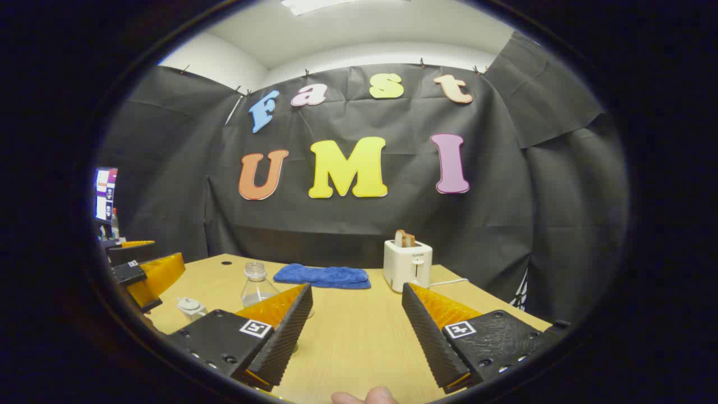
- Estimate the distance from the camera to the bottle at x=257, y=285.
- 0.188 m
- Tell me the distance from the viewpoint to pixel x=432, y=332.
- 0.067 m
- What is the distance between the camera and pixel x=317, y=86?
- 1.000 m
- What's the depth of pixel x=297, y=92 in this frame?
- 1.015 m
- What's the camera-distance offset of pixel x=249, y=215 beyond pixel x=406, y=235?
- 0.277 m
